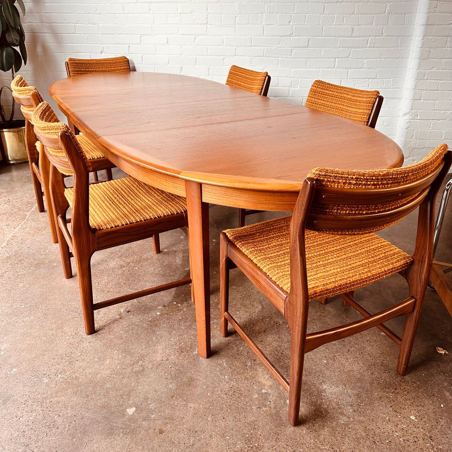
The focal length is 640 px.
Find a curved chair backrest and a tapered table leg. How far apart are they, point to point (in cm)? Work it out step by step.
Curved chair backrest: pixel (371, 194), depth ≈ 178.5 cm
Tapered table leg: pixel (200, 263), depth ≈ 223.5 cm
Difference across the image ≈ 53.8 cm
Depth difference = 223.5 − 178.5 = 45.0 cm
Distance = √(difference across the image² + depth difference²) = √(53.8² + 45.0²) = 70.1 cm
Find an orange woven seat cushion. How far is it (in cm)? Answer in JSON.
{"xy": [321, 256], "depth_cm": 216.5}
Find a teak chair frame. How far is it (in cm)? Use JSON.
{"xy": [92, 236], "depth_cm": 233.9}
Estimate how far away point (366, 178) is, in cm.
175.8
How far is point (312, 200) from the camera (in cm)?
177.5
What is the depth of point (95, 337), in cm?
254.8
